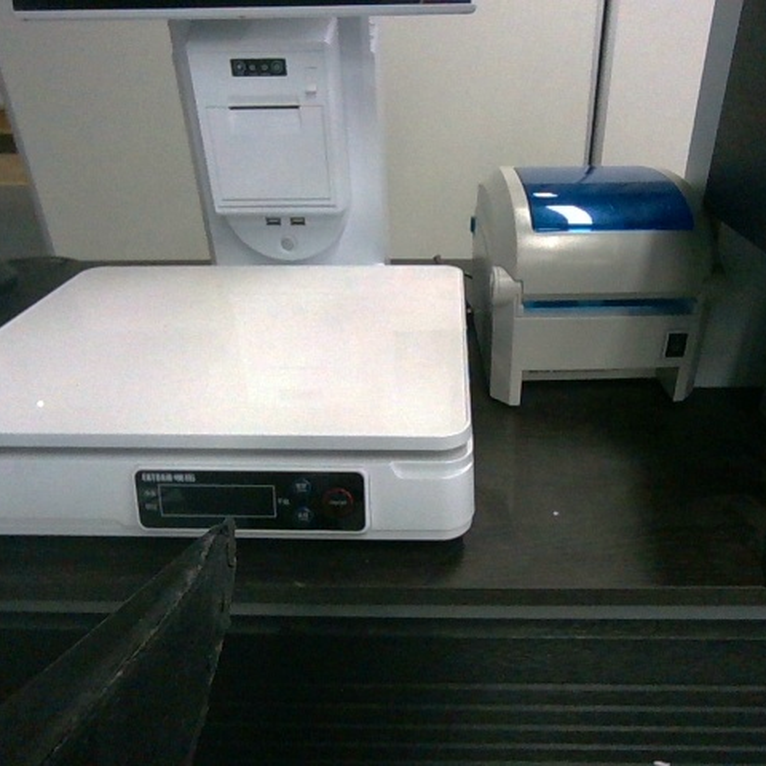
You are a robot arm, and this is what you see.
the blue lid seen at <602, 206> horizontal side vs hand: right
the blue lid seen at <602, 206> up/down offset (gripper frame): 5.0 cm down
